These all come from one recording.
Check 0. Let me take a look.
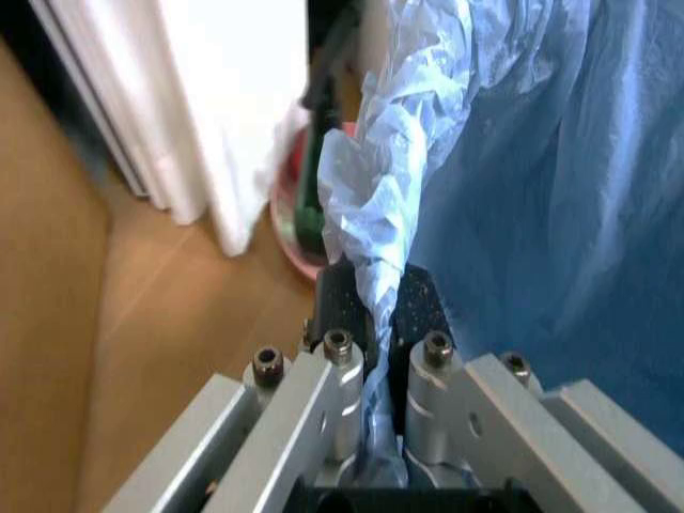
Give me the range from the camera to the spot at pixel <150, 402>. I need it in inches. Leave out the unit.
15.1
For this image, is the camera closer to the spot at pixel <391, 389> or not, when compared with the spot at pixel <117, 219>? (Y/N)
Y
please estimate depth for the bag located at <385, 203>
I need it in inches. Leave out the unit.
4.3
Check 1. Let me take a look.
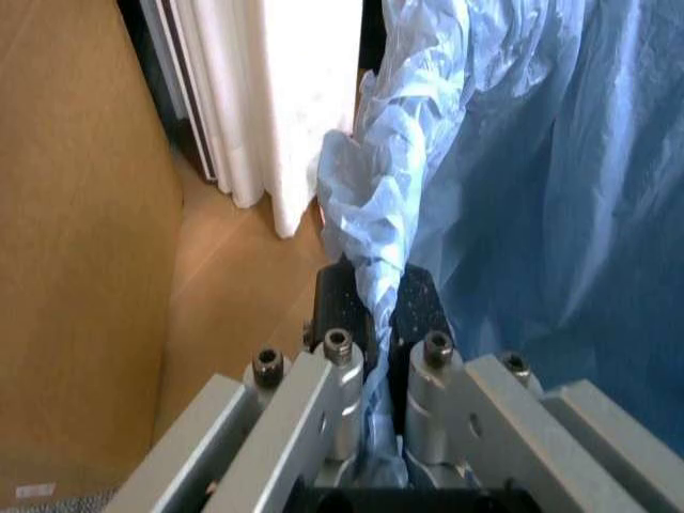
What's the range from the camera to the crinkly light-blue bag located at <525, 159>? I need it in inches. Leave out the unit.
7.6
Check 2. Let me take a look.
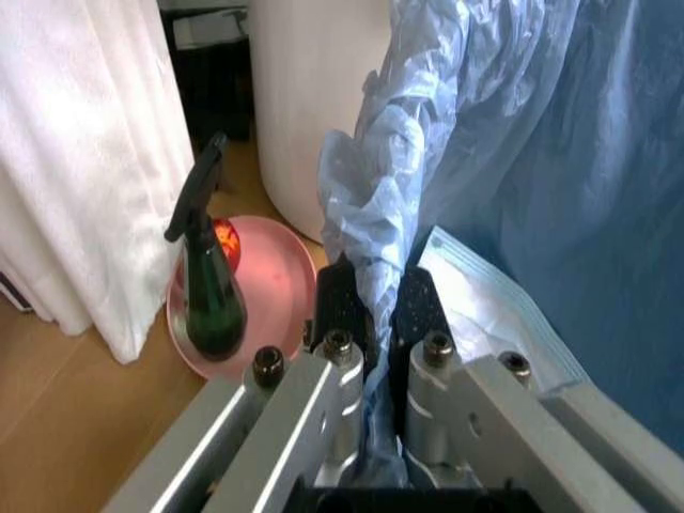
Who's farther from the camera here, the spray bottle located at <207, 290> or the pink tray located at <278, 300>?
pink tray
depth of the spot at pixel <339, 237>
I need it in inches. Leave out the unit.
4.7
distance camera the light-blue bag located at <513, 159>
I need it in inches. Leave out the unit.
8.2
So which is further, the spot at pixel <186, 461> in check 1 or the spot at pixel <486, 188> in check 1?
spot at pixel <486, 188> in check 1
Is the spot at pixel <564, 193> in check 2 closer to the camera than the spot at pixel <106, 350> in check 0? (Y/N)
Y
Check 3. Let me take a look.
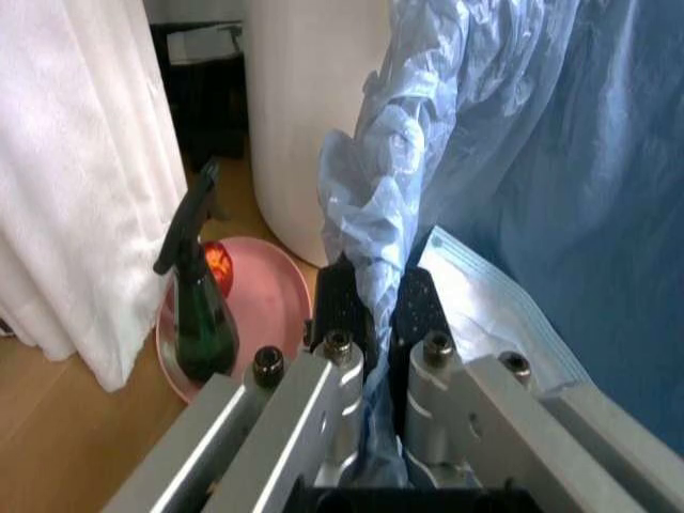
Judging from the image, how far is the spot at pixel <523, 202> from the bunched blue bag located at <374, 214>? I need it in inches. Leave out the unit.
6.2
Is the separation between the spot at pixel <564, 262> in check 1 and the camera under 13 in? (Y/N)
Y
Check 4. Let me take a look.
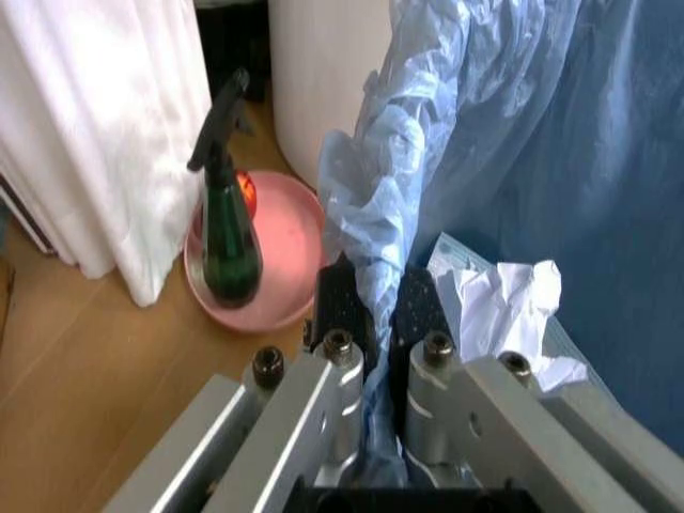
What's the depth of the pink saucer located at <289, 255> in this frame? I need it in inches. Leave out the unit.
20.7
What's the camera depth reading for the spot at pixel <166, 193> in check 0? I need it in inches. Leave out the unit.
17.3
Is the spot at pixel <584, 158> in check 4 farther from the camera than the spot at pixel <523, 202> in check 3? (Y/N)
N
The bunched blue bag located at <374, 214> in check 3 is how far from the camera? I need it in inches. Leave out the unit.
4.4
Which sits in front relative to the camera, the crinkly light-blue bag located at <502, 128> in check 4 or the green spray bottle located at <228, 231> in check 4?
crinkly light-blue bag
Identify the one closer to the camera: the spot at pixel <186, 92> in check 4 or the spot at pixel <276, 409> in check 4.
spot at pixel <276, 409> in check 4
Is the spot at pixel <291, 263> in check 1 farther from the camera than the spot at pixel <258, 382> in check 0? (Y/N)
Y
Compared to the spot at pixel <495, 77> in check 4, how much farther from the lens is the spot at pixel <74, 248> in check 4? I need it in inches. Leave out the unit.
10.4
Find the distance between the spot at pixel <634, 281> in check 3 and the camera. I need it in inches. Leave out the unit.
8.0
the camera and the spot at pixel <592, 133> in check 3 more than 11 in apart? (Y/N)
N
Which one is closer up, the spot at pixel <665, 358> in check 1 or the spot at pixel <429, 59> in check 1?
spot at pixel <429, 59> in check 1
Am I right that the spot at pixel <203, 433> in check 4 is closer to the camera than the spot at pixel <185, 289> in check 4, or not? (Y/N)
Y
